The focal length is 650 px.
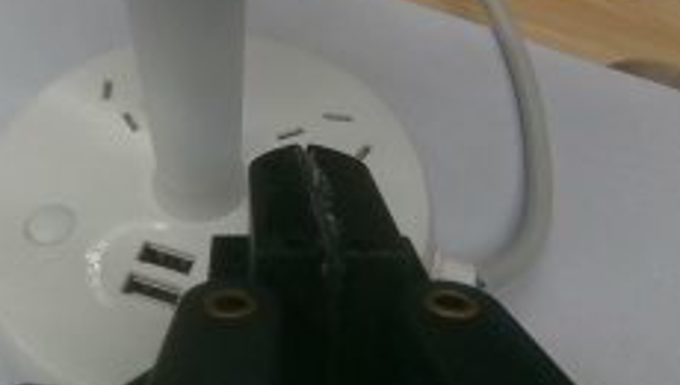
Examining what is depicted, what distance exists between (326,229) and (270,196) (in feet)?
0.039

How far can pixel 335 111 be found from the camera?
180mm

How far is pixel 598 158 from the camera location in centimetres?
22.3

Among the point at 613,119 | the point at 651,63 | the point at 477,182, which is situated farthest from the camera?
the point at 651,63

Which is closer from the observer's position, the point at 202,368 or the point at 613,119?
the point at 202,368

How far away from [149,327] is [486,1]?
18.6 centimetres

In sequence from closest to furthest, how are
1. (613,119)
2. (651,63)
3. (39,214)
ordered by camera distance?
(39,214) < (613,119) < (651,63)

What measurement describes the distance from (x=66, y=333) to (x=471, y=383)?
10.0cm

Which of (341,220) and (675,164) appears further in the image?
(675,164)

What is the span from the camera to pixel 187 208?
150mm

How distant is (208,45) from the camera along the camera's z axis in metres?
0.113

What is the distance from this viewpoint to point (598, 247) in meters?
0.202

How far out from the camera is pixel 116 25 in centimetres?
23.2

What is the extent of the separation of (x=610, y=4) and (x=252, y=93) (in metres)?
0.202

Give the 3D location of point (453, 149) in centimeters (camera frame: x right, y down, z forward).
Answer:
(3.6, -1.4, 21.7)

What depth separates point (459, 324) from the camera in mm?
73

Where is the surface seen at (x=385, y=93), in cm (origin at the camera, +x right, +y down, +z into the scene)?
(1.5, -3.5, 22.8)

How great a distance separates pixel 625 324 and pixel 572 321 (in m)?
0.014

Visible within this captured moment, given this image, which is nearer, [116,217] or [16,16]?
[116,217]

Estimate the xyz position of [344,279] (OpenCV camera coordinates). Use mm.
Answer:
(0, 10, 79)

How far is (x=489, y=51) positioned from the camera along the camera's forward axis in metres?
0.246

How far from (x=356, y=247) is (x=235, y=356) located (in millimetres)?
23

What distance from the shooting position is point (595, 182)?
21.7 cm
